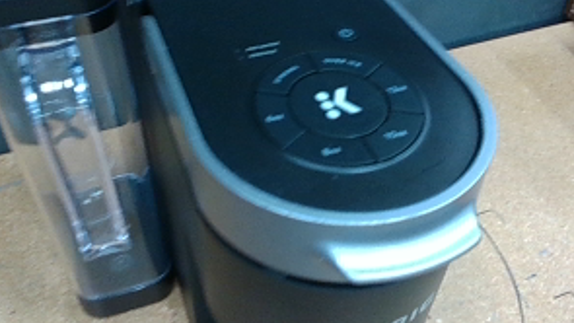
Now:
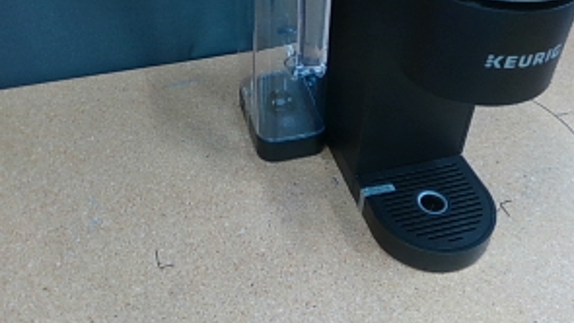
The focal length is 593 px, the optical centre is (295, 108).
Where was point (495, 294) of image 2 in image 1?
out of view
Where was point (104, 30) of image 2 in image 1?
out of view
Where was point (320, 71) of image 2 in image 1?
[122, 247]
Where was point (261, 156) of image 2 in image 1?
[86, 309]
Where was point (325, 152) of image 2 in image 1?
[174, 296]
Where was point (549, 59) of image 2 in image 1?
[416, 316]
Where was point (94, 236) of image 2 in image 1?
out of view
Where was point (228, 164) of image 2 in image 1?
out of view
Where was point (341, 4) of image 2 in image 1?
[153, 145]
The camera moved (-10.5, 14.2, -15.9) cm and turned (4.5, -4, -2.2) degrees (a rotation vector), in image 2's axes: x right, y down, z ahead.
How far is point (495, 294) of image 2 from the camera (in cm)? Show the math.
Match in image 1: out of view, so can't triangulate
Estimated depth ≈ 52.1 cm
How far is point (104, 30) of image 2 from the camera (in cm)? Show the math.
Match in image 1: out of view, so can't triangulate
Estimated depth ≈ 73.0 cm
